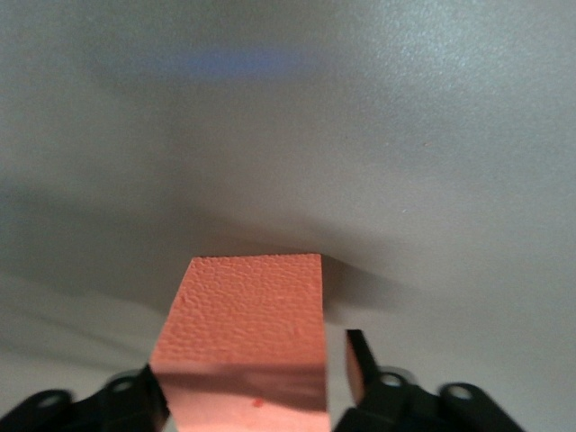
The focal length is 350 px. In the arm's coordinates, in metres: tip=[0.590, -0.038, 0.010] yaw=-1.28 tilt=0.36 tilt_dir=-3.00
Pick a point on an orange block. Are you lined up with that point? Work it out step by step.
Orange block: pixel (242, 315)
Going straight down, the gripper lands at: (270, 319)
Error right in the picture ≈ -0.006 m
Error up in the picture ≈ 0.037 m
Picture right, in the arm's axes = (cos(yaw), sin(yaw)) = (cos(-1.28), sin(-1.28)) = (0.287, -0.958)
Picture up, in the arm's axes = (-sin(yaw), cos(yaw)) = (0.958, 0.287)
Move = error right × picture right + error up × picture up = -0.006 × (0.287, -0.958) + 0.037 × (0.958, 0.287) = (0.034, 0.016) m
Target = tip + move = (0.590, -0.038) + (0.034, 0.016) = (0.624, -0.022) m
Distance to move = √(0.034² + 0.016²) = 0.038 m
Lined up (within 0.02 m)? 0.038 ≥ 0.02, so no
